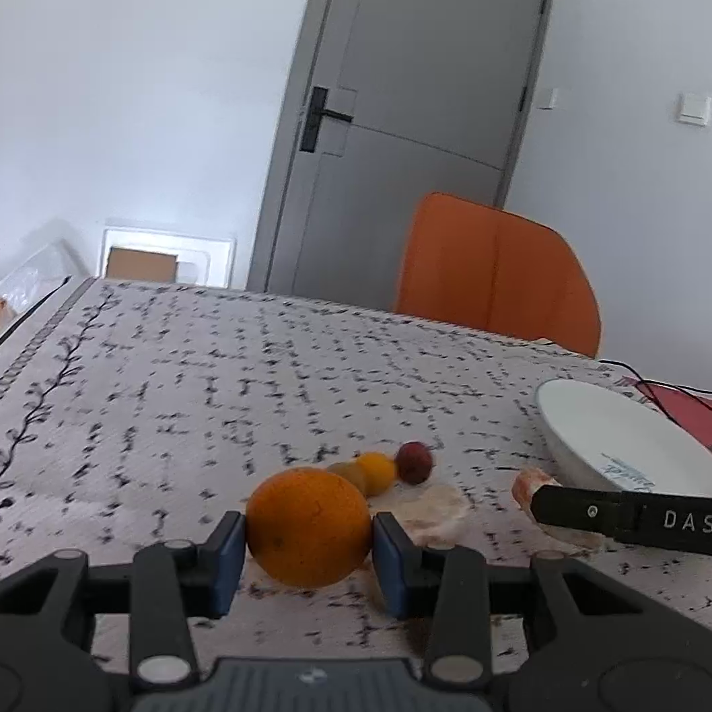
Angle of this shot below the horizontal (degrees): 22
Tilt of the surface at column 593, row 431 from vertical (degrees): 65
